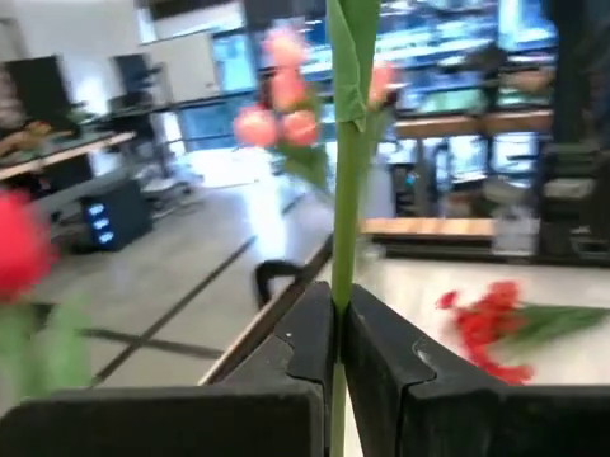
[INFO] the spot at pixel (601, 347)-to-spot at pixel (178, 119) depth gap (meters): 4.71
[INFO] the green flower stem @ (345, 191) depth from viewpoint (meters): 0.09
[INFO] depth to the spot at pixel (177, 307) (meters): 2.40
